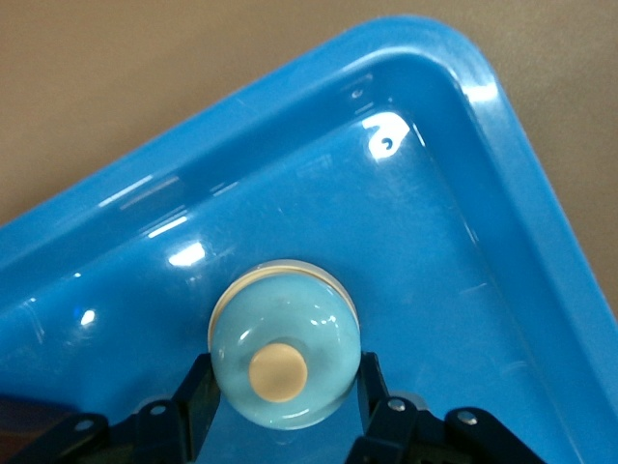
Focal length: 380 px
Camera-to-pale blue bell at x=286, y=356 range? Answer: 12.3 cm
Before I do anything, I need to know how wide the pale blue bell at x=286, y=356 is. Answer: 5.5 cm
